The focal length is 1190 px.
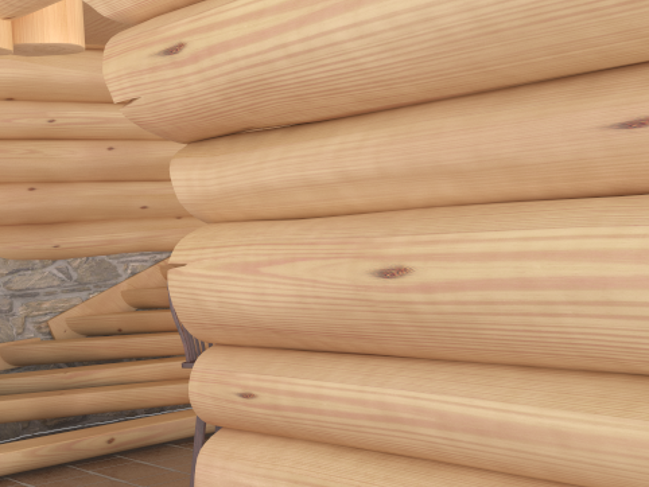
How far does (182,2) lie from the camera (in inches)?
183

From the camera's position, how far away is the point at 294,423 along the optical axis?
396cm

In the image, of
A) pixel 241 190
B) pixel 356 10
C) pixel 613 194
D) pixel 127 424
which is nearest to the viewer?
pixel 613 194

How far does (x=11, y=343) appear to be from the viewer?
9957 millimetres

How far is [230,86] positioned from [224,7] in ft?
0.93

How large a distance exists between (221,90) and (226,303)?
73cm

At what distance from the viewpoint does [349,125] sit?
151 inches

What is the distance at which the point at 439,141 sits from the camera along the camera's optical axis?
11.1 feet

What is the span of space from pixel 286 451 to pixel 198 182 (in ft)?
3.56

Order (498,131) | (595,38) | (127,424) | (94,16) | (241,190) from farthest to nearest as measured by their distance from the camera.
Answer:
(127,424) → (94,16) → (241,190) → (498,131) → (595,38)

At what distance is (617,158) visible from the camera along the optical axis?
2873 millimetres

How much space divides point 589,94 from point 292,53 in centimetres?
110

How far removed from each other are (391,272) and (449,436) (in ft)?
1.61

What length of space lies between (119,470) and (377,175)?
5268mm

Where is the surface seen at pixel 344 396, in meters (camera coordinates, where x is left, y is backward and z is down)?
(-0.06, -3.71, 0.47)

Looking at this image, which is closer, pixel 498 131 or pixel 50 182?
pixel 498 131

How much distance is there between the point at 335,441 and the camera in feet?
12.7

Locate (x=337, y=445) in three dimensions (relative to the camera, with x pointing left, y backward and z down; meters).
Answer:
(-0.04, -3.92, 0.66)

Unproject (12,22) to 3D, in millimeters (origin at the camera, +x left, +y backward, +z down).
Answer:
(1635, -6467, -1172)

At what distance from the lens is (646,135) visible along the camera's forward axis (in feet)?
9.09

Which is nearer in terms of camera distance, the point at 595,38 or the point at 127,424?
the point at 595,38

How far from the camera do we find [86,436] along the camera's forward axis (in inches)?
341

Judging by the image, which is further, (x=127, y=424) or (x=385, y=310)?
(x=127, y=424)
